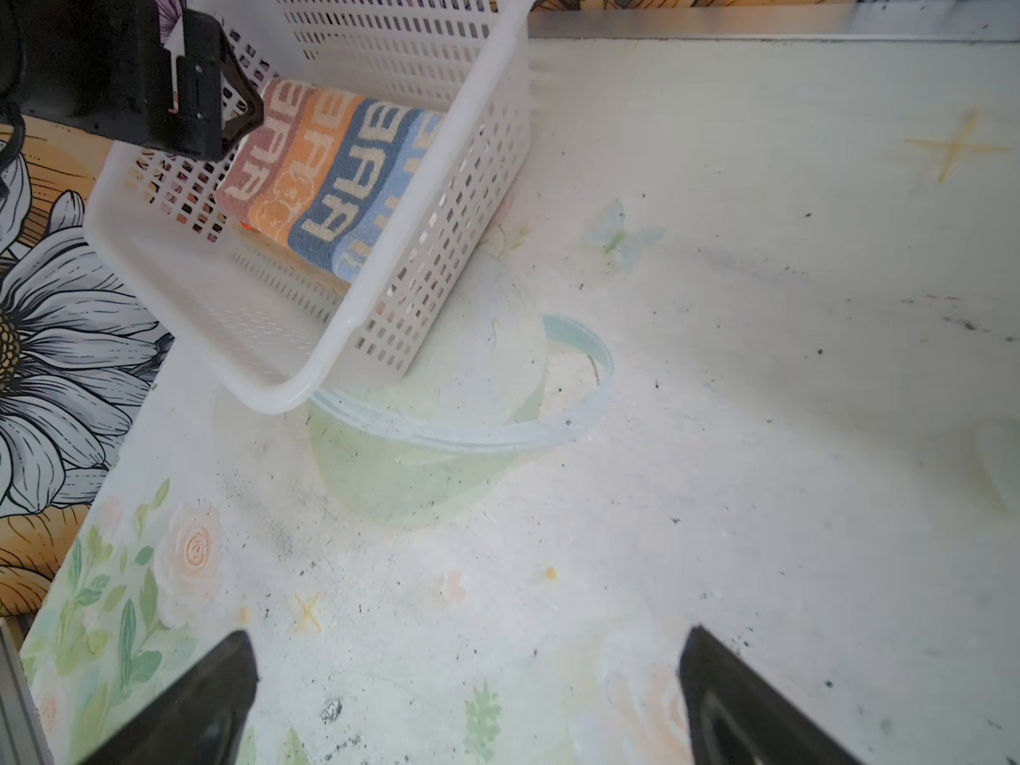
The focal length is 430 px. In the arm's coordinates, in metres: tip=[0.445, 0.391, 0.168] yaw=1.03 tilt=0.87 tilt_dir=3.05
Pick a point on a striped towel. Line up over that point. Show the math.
Striped towel: pixel (314, 185)
Spot straight below the gripper: (595, 590)
Gap right in the image: about -0.183 m
Gap up in the image: about 0.276 m
Image right, in the arm's axes = (cos(yaw), sin(yaw)) = (cos(1.03), sin(1.03)) = (0.515, 0.857)
Image up, in the arm's axes = (-sin(yaw), cos(yaw)) = (-0.857, 0.515)
Move = gap right * image right + gap up * image up = -0.183 * (0.515, 0.857) + 0.276 * (-0.857, 0.515) = (-0.331, -0.015) m
Target = tip + move = (0.445, 0.391) + (-0.331, -0.015) = (0.114, 0.376) m
Distance to move = sqrt((-0.331)^2 + (-0.015)^2) = 0.331 m
Already lined up (within 0.02 m)? 0.331 >= 0.02, so no
